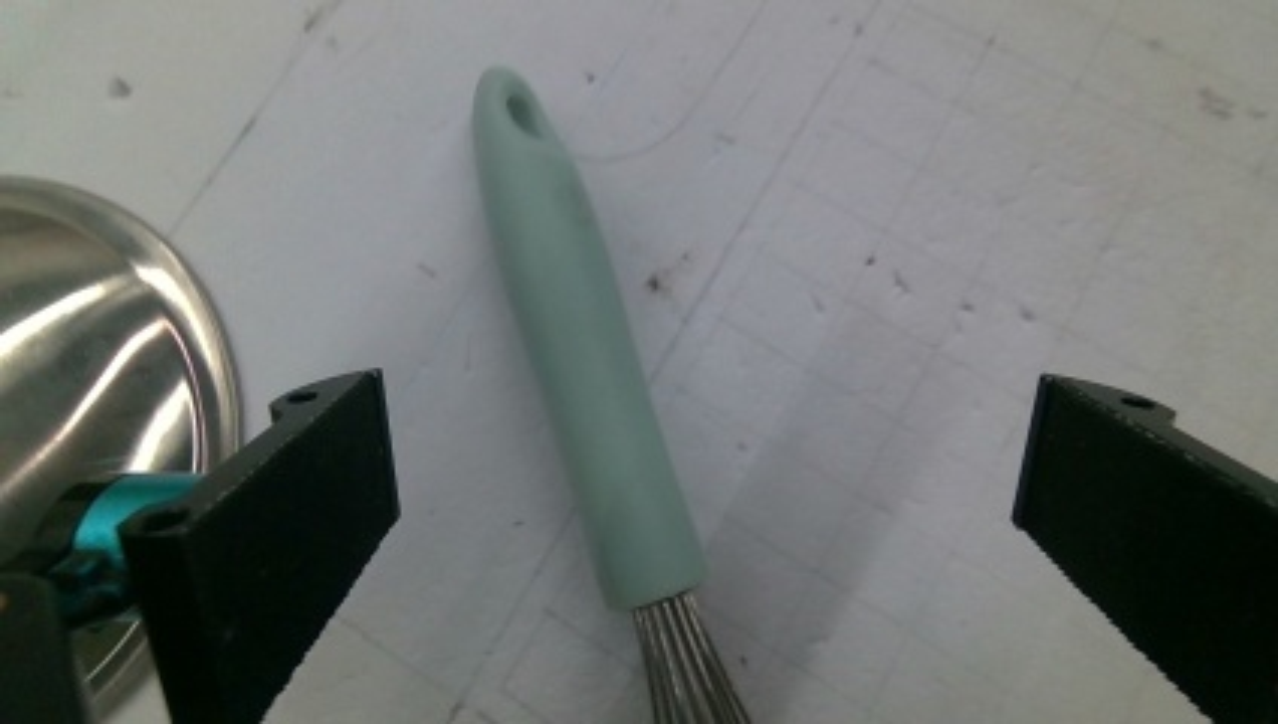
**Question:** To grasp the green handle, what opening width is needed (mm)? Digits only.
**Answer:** 22

